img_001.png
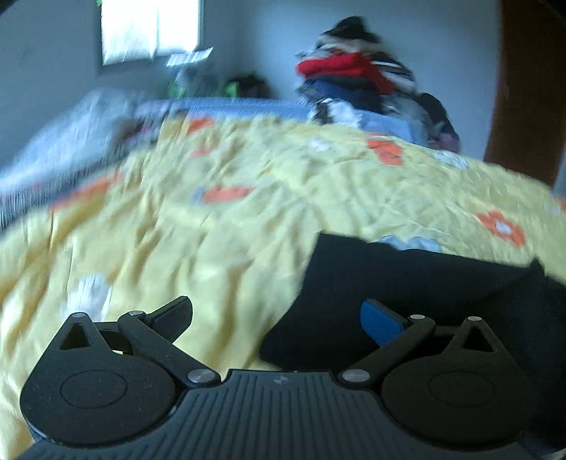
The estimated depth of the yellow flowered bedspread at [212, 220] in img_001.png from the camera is 0.289 metres.
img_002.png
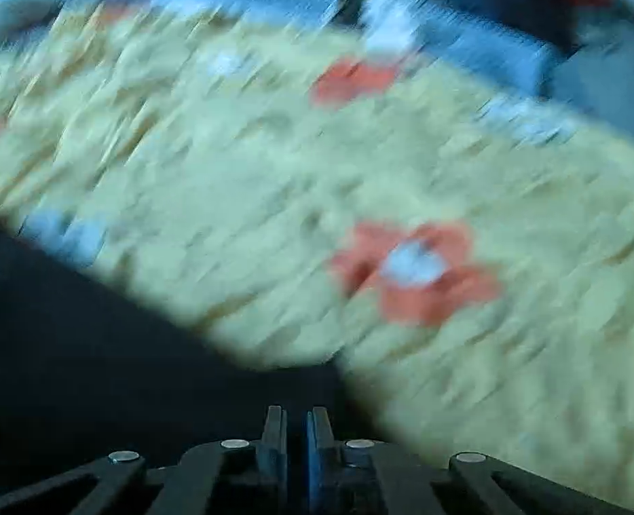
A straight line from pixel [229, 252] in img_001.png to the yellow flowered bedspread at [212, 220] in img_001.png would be 0.062 metres long.
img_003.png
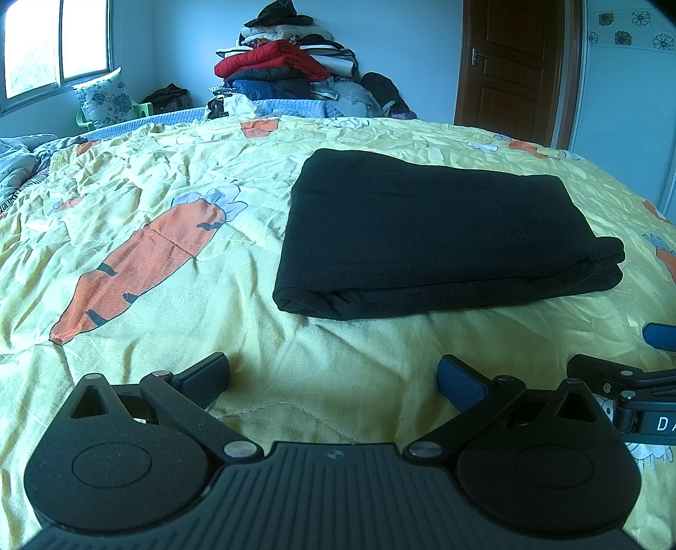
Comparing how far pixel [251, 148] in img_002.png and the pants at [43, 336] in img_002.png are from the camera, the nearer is the pants at [43, 336] in img_002.png.
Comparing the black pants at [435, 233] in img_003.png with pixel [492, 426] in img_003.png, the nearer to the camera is pixel [492, 426] in img_003.png.
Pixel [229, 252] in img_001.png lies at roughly 0.245 metres from the camera.
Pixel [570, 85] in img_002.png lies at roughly 0.777 metres from the camera.
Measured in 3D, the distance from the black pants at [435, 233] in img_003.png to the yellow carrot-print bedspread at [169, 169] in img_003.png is 0.366 metres.
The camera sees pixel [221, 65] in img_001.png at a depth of 2.196 metres.
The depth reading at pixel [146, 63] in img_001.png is 1.547 metres.
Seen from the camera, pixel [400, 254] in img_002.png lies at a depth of 0.277 metres.
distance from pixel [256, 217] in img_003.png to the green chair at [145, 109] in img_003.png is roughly 2.202 metres
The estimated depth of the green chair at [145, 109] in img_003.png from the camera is 1.651 metres.
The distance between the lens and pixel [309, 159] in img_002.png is 0.362 metres.
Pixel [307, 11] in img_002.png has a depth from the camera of 0.901 metres.
